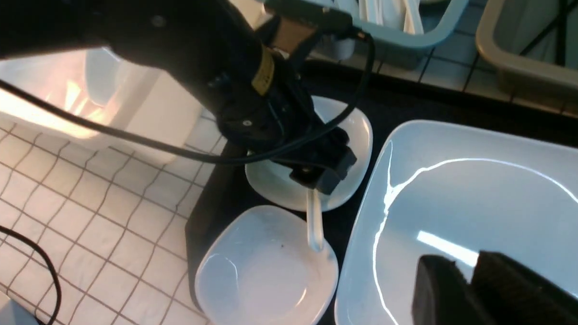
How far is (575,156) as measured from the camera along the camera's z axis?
1.301 ft

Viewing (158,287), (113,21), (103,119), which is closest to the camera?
(113,21)

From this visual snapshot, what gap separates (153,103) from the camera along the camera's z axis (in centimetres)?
43.5

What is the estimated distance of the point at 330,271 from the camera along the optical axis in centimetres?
39.6

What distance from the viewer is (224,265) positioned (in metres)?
0.434

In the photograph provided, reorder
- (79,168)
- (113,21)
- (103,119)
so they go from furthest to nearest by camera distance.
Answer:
(79,168) → (103,119) → (113,21)

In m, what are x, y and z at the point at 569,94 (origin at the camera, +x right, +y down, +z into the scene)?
(0.251, -0.061, 0.386)

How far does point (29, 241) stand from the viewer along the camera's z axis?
51.6 cm

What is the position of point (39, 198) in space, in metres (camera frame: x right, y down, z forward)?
(-0.303, 0.044, 0.539)

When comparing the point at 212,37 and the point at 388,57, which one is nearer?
the point at 212,37

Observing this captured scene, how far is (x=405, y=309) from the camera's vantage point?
1.274 ft

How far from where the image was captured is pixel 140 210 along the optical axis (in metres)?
0.499

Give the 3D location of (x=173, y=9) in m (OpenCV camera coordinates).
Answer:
(-0.055, -0.073, 0.213)

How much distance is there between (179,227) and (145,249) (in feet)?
0.142

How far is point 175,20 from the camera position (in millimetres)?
216

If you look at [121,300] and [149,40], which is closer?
[149,40]

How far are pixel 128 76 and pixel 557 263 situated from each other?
41.2 cm

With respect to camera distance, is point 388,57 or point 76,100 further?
point 76,100

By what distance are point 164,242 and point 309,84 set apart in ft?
0.794

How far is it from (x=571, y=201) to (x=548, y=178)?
0.027 metres

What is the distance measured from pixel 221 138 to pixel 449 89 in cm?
25.9

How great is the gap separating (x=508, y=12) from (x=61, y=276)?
0.542 meters

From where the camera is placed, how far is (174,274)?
460 mm
